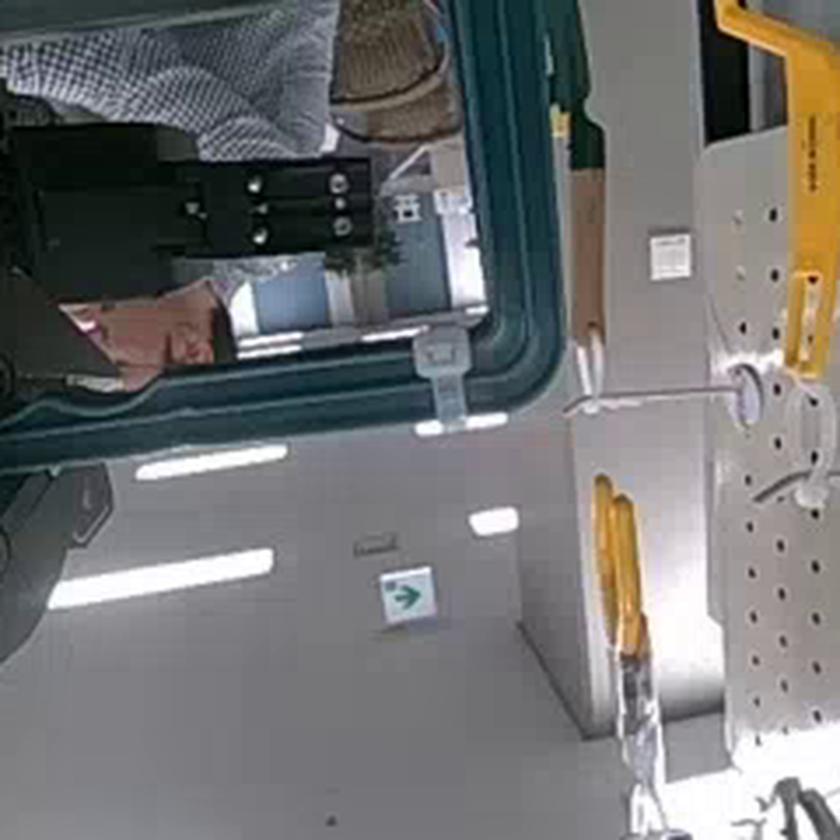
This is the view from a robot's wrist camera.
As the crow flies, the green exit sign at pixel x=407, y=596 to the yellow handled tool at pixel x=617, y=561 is 2767mm.
